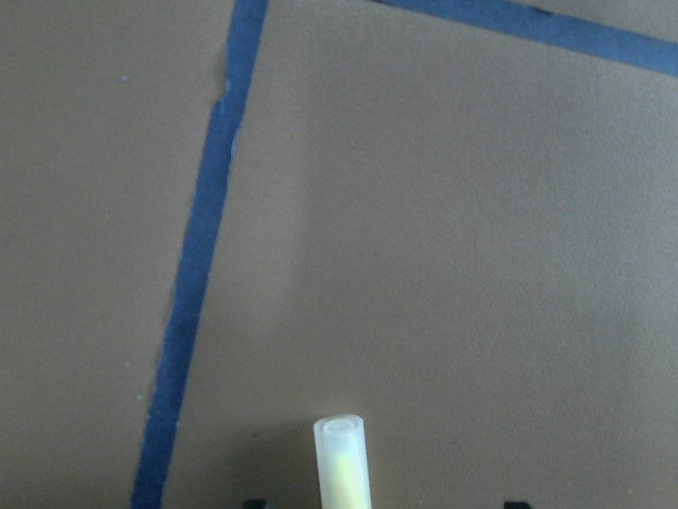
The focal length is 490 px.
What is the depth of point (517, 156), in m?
0.158
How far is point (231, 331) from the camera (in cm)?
15.8
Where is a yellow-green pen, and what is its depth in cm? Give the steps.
Location: (339, 461)
Edges: (317, 465), (367, 460)
Apparent span = √((367 - 317)² + (465 - 460)²) = 50 px
Physical span ≈ 1.6 cm
Distance = focal length · physical span / apparent span = 490 · 1.6 / 50 = 15.7 cm
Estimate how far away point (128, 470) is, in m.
0.159
